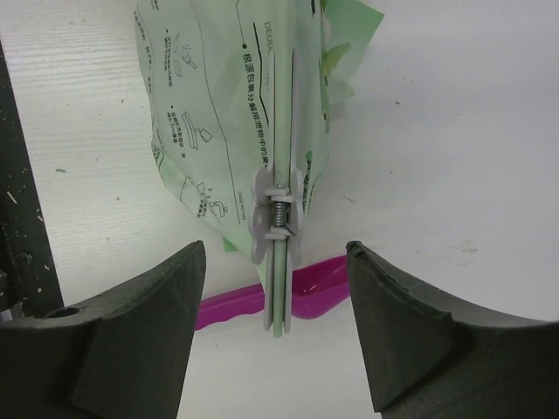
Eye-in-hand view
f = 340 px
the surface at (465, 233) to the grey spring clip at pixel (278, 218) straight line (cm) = 35.6
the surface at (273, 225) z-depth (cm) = 15.7
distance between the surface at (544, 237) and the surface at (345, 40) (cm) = 37.0
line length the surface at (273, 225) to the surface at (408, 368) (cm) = 8.9
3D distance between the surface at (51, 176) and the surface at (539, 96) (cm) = 55.4
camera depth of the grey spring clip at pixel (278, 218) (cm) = 15.5
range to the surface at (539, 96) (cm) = 41.7
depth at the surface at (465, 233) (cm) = 42.3
